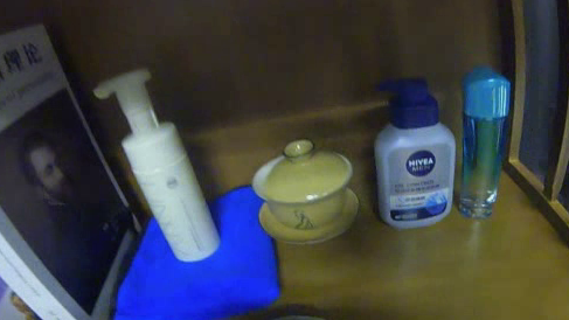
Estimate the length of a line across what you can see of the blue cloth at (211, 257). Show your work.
Actual span ≈ 12.5 cm
Opposite edges: (123, 278), (272, 243)
Apparent span = √((272 − 123)² + (278 − 243)²) = 153 px
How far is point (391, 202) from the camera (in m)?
0.288
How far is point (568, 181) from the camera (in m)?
0.241
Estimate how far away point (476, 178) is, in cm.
27.0
